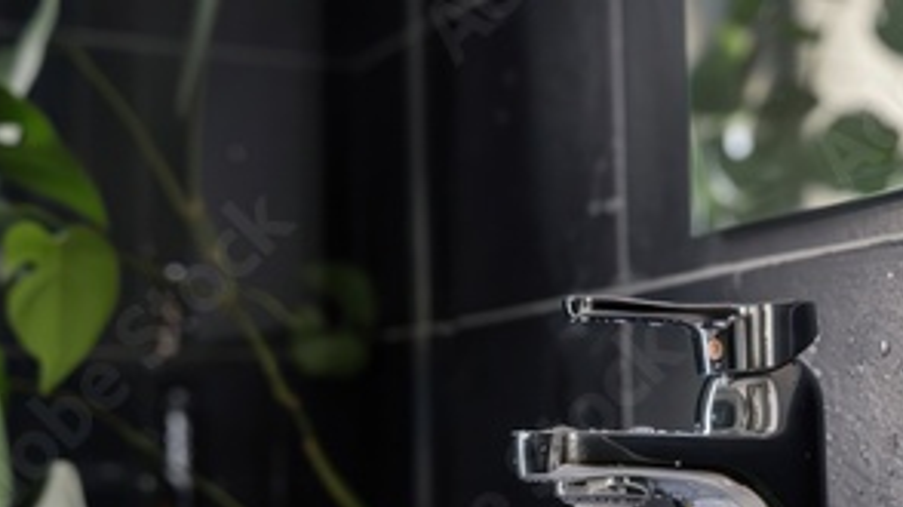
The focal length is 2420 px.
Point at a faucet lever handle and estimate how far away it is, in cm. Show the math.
Location: (717, 327)
Edges: (566, 305), (812, 342)
Size in the image = sqrt((812 - 566)^2 + (342 - 305)^2) = 249 px
Physical size ≈ 9.5 cm
Distance = focal length * physical size / size in the image = 2420 * 9.5 / 249 = 92.3 cm
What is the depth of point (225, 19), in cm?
129.6
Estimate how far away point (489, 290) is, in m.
1.221
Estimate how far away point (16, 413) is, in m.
1.225
